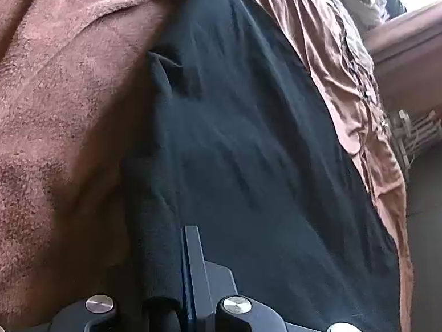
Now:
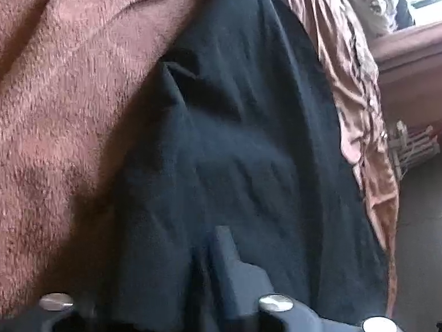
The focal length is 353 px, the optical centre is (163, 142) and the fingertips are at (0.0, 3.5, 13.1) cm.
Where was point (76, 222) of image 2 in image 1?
[55, 212]
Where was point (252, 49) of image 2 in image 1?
[227, 50]
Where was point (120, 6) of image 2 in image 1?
[87, 21]
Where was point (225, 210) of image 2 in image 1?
[214, 202]
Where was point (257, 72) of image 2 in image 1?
[235, 70]
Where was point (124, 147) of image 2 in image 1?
[99, 146]
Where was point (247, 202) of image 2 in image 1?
[238, 195]
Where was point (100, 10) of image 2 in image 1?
[67, 27]
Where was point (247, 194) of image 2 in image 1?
[237, 188]
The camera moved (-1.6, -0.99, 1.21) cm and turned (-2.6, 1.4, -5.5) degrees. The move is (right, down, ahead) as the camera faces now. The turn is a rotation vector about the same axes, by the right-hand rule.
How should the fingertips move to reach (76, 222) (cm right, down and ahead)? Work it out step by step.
Same point in image 1: (55, 212)
Lens distortion: small
Corrected for the turn = (55, 212) rotated by (2.6, -1.4, 5.5) degrees = (41, 185)
Disparity in y = 185 - 222 = -37 px
Pixels from centre = 185 - 142 = 43 px
Depth = (focal length * move down - pixels from centre * move ahead) / disparity = (353 * (-0.99) - 43 * 1.21) / (-37) = (-349.47 - 52.03) / (-37) = -401.5 / (-37) = 10.9 cm
Right of the camera = (x - centre x) * depth / focal length = (76 - 163) * 10.9 / 353 = -2.7 cm
Down from the camera = (y - centre y) * depth / focal length = (222 - 142) * 10.9 / 353 = 2.5 cm
From the fingertips = (right, down, depth) - fingertips = (-2.7, 2.5, 10.9) - (0.0, 3.5, 13.1) = (-2.7, -1.0, -2.2) cm
Between the fingers? maybe
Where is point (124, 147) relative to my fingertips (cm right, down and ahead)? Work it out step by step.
Same point in image 1: (99, 146)
Lens distortion: small
Corrected for the turn = (99, 146) rotated by (2.6, -1.4, 5.5) degrees = (91, 123)
Disparity in x = 91 - 124 = -33 px
Pixels from centre = 91 - 163 = -72 px
Depth = (focal length * move right - pixels from centre * move ahead) / disparity = (353 * (-1.6) - (-72) * 1.21) / (-33) = (-564.8 - (-87.12)) / (-33) = -477.68 / (-33) = 14.5 cm
Right of the camera = (x - centre x) * depth / focal length = (124 - 163) * 14.5 / 353 = -1.6 cm
Down from the camera = (y - centre y) * depth / focal length = (147 - 142) * 14.5 / 353 = 0.2 cm
From the fingertips = (right, down, depth) - fingertips = (-1.6, 0.2, 14.5) - (0.0, 3.5, 13.1) = (-1.6, -3.3, 1.4) cm
Between the fingers? no
